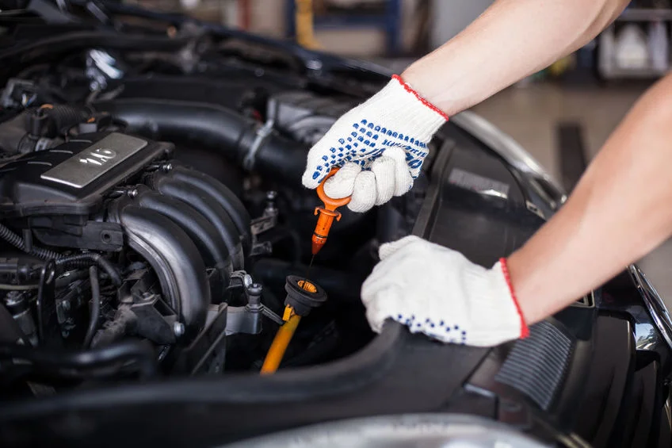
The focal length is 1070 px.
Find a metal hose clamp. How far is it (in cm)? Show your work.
Position in the image: (257, 144)
Endpoints: (245, 169), (271, 118)
Apparent span = sqrt((271 - 245)**2 + (169 - 118)**2) = 57 px
Physical span ~ 7.9 cm
Distance from the camera = focal length * physical span / apparent span = 1070 * 7.9 / 57 = 148.3 cm
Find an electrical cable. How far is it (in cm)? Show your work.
Position in the image: (93, 306)
Endpoints: (90, 346), (96, 267)
Apparent span = sqrt((96 - 90)**2 + (346 - 267)**2) = 79 px
Physical span ~ 8.2 cm
Distance from the camera = focal length * physical span / apparent span = 1070 * 8.2 / 79 = 111.1 cm
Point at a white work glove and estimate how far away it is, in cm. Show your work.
Position in the image: (442, 295)
Endpoints: (371, 274), (525, 322)
Apparent span = sqrt((525 - 371)**2 + (322 - 274)**2) = 161 px
Physical span ~ 16.3 cm
Distance from the camera = focal length * physical span / apparent span = 1070 * 16.3 / 161 = 108.3 cm
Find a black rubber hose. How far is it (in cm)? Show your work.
Position in the image: (211, 132)
Endpoints: (95, 103), (304, 162)
Apparent span = sqrt((304 - 95)**2 + (162 - 103)**2) = 217 px
Physical span ~ 30.0 cm
Distance from the camera = focal length * physical span / apparent span = 1070 * 30.0 / 217 = 147.9 cm
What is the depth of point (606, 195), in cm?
104.2
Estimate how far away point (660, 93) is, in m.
1.051
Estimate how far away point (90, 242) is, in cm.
115.8
